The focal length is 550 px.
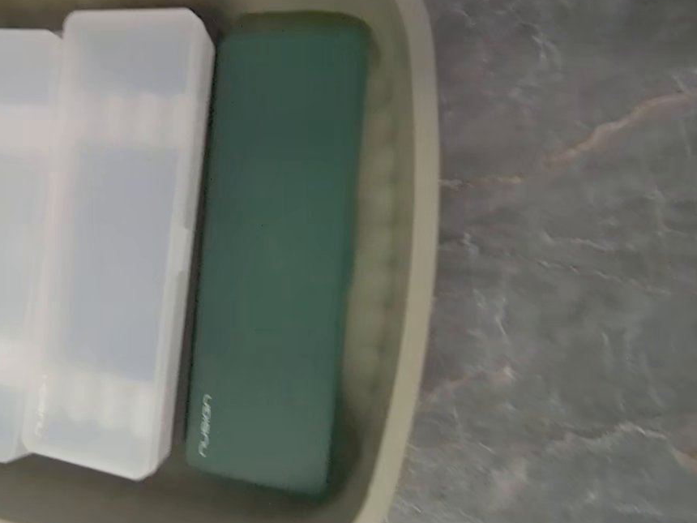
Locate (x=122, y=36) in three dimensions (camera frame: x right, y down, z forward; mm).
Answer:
(-102, -96, 235)

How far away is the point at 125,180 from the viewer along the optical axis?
0.23 meters

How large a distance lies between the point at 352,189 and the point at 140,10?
12.2 cm

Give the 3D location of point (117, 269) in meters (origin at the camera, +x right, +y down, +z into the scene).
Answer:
(-0.103, 0.003, 0.227)

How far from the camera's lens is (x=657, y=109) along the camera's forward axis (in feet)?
0.91

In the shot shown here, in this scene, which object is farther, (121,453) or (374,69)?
(374,69)

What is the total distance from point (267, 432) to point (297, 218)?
3.59 inches

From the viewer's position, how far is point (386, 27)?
0.771ft

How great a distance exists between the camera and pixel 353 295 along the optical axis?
0.25 m

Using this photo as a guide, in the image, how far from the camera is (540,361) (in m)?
0.27

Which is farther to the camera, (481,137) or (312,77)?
(481,137)

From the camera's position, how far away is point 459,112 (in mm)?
279

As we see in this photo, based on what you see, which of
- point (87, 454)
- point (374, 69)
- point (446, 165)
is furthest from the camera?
point (446, 165)

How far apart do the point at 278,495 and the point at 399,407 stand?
0.09 meters

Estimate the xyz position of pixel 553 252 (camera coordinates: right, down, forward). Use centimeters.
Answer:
(8.6, -0.3, 27.5)

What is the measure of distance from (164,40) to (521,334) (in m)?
0.20

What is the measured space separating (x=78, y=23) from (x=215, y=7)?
0.07m

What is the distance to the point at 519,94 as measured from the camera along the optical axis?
27.8 centimetres

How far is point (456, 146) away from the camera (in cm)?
27.8

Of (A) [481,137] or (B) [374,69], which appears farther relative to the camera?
(A) [481,137]

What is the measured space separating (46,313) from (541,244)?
0.745 feet

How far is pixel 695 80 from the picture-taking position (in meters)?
0.28

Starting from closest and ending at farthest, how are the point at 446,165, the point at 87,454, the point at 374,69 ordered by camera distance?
1. the point at 87,454
2. the point at 374,69
3. the point at 446,165
